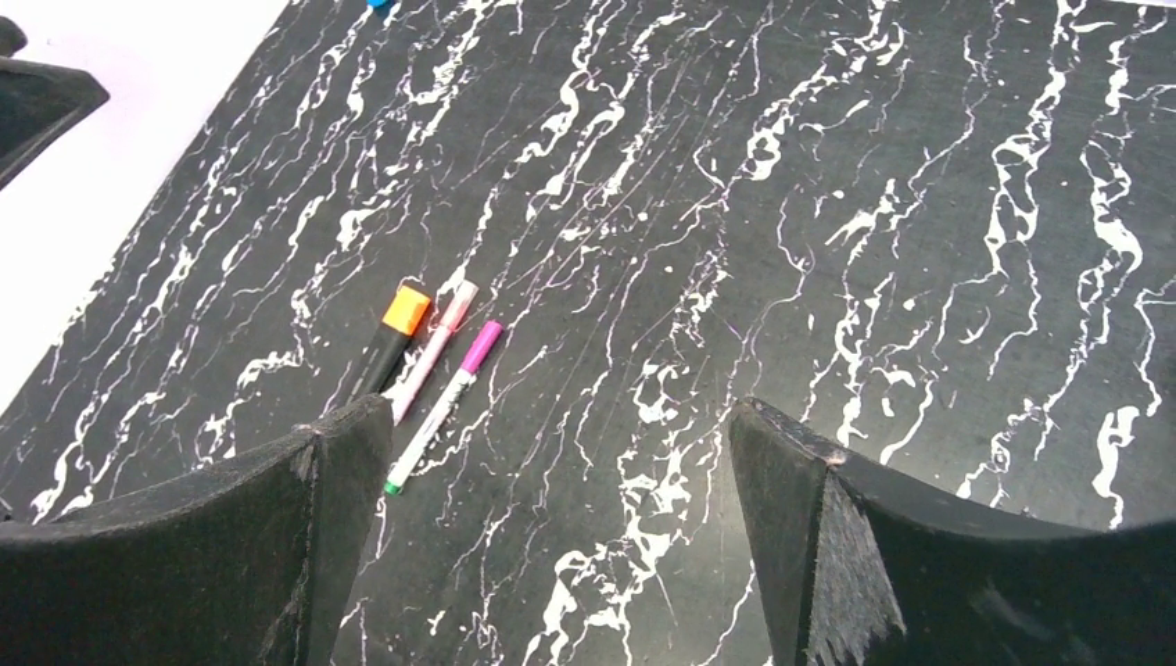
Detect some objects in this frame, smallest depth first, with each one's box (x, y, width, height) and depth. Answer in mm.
pink marker: [384, 321, 118, 173], 436 mm
white marker pink cap: [460, 321, 43, 54], 437 mm
pink marker: [384, 282, 94, 141], 440 mm
black orange highlighter: [341, 286, 89, 114], 450 mm

